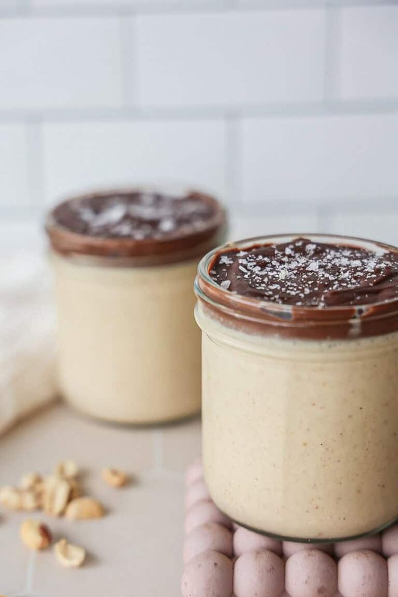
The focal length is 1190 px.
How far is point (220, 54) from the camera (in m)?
0.611
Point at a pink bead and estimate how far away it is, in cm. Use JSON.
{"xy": [207, 541], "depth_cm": 43.8}
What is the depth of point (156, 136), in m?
0.632
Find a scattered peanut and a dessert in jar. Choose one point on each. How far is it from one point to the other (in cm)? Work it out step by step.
Scattered peanut: pixel (55, 495), depth: about 48.5 cm
Dessert in jar: pixel (130, 300), depth: about 51.1 cm
Difference in the image plane: about 8.5 cm
Depth difference = 51.1 - 48.5 = 2.6 cm
Total distance = sqrt(difference in the image plane^2 + depth difference^2) = sqrt(8.5^2 + 2.6^2) = 8.9 cm
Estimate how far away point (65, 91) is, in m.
0.623
